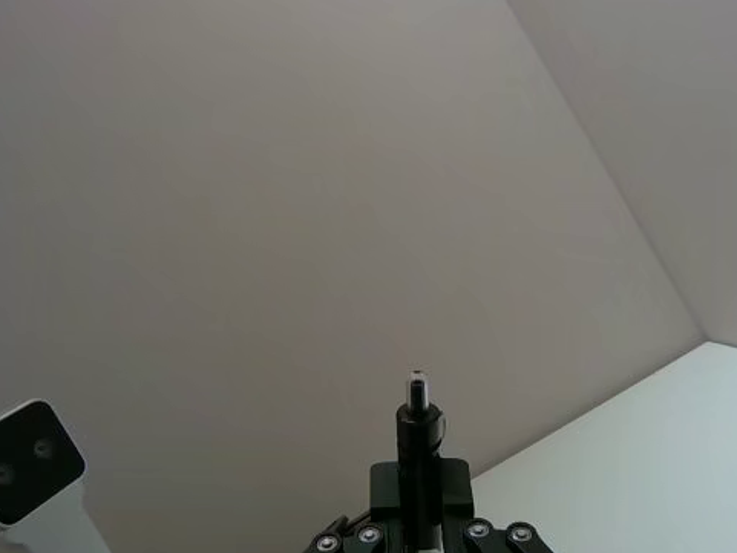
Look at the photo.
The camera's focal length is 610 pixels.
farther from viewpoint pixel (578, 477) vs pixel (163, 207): Pixel (163, 207).
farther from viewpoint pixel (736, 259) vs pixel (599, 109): Pixel (599, 109).
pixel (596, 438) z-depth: 66 cm.
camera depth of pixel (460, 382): 74 cm.
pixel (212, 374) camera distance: 74 cm.
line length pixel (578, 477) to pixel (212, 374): 43 cm.
